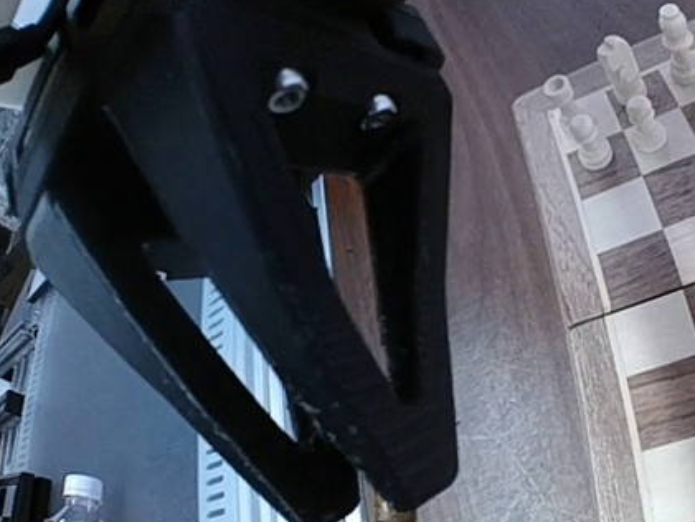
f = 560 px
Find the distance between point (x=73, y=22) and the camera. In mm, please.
85 mm
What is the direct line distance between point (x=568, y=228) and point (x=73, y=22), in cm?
21.2 cm
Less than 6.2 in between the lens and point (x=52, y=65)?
yes
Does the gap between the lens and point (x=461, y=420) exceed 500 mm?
no
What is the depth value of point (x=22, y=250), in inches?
118.0 in
